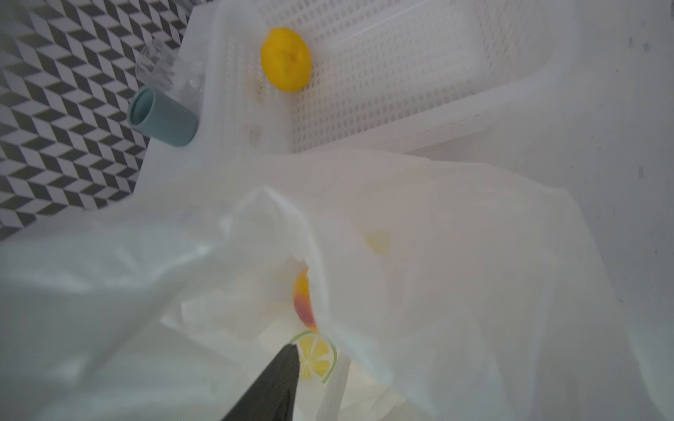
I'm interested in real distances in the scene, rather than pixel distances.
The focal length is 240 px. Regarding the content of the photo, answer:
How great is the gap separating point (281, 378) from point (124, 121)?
0.663m

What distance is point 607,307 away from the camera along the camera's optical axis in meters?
0.202

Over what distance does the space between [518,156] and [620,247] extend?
11.3cm

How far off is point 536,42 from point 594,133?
4.30 inches

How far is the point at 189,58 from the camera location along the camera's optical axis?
1.696 ft

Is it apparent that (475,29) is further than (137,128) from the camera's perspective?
No

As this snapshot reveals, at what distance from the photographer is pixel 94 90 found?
1.481ft

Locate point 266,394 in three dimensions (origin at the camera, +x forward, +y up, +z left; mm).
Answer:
(67, -47, 24)

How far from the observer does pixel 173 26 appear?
54.6 cm

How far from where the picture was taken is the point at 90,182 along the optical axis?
1.522 feet

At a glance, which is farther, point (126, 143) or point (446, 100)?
point (126, 143)

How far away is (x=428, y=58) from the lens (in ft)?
1.028

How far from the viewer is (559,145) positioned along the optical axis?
0.240 metres

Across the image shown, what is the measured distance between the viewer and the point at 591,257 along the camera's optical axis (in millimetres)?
213

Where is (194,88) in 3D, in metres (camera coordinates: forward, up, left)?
(0.470, 0.242, 0.312)

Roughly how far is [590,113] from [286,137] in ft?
1.200

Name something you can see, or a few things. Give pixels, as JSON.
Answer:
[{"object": "peach", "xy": [303, 300]}]

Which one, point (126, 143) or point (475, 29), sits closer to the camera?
point (475, 29)
